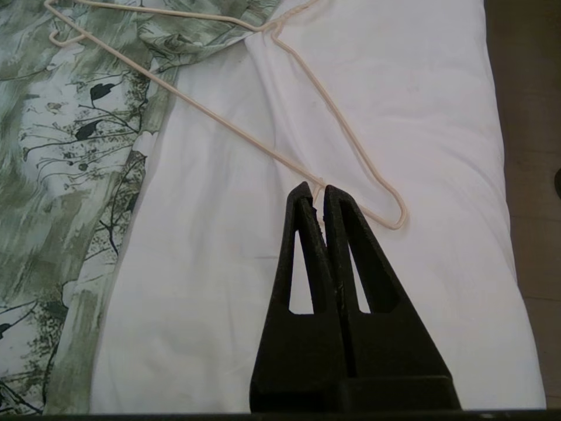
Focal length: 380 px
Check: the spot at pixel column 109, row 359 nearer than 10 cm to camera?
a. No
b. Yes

a

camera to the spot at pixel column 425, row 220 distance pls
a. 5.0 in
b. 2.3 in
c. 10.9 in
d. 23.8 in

c

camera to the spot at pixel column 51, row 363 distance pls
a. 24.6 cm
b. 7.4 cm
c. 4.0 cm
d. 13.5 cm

a

